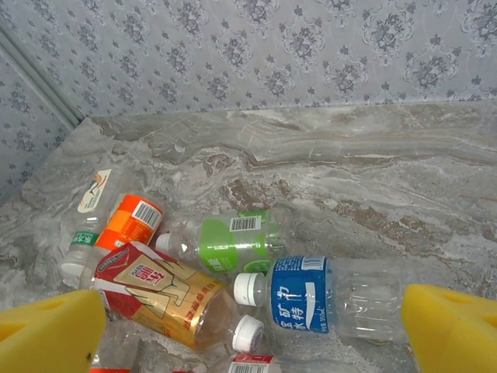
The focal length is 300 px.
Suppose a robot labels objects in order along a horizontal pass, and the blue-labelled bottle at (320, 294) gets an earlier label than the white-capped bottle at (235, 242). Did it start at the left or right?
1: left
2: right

2: right

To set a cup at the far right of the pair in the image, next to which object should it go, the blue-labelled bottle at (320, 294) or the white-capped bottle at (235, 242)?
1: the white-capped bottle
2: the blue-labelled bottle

2: the blue-labelled bottle

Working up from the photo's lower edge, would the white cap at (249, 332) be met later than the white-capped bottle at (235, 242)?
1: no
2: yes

1: no

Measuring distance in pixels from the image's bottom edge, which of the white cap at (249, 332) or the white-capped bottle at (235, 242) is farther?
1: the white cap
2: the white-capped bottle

2: the white-capped bottle

